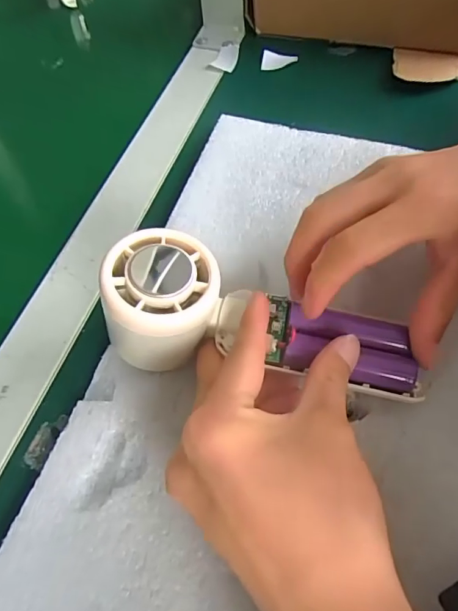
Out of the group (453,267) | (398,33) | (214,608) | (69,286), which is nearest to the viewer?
(214,608)

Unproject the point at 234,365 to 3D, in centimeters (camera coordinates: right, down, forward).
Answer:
(0.3, 2.4, 19.0)

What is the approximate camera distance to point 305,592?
14.6 cm

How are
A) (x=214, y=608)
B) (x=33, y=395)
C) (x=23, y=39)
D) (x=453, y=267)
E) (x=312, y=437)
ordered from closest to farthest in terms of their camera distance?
(x=312, y=437) → (x=214, y=608) → (x=453, y=267) → (x=33, y=395) → (x=23, y=39)

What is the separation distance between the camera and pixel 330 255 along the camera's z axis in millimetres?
200

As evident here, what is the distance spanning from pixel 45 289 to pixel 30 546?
0.150 meters

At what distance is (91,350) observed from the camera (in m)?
0.267

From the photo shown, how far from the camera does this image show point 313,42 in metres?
0.399

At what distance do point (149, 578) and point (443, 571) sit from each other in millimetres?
128

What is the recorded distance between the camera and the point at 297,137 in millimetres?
333

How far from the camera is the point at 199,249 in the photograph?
0.745ft

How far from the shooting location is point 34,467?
0.792 ft

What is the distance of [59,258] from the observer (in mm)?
305

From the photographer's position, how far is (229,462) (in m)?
0.162

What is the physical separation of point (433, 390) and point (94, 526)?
180 millimetres

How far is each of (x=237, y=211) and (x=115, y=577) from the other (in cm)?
21.4

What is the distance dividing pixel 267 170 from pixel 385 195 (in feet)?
0.423

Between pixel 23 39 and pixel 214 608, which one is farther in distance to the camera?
pixel 23 39

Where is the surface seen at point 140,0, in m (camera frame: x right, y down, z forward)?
(-0.118, -0.407, 0.611)

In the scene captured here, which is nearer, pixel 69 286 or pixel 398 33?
pixel 69 286

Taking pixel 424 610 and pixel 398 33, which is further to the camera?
pixel 398 33

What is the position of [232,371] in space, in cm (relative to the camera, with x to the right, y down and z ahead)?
(0.1, 2.7, 18.8)

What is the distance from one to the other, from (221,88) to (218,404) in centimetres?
30.8
